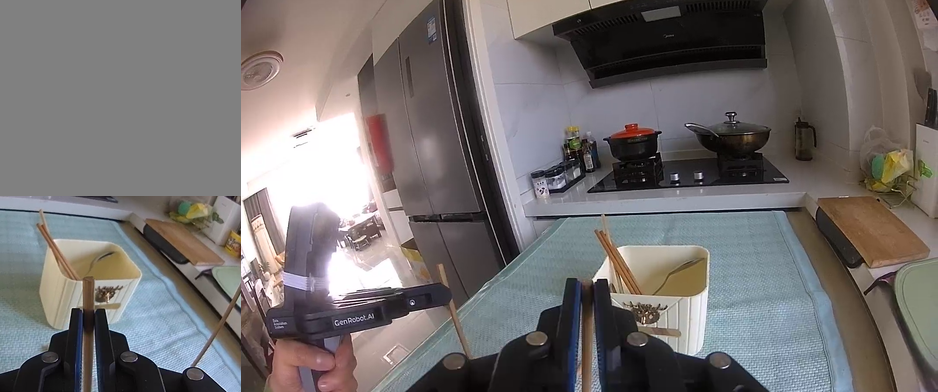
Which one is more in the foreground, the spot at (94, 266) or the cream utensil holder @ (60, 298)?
The cream utensil holder @ (60, 298) sits closer.
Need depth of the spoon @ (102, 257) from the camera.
It's roughly 455 mm from the lens.
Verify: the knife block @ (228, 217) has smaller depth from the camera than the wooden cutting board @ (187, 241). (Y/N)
N
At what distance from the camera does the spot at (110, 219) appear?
Somewhere near 913 mm.
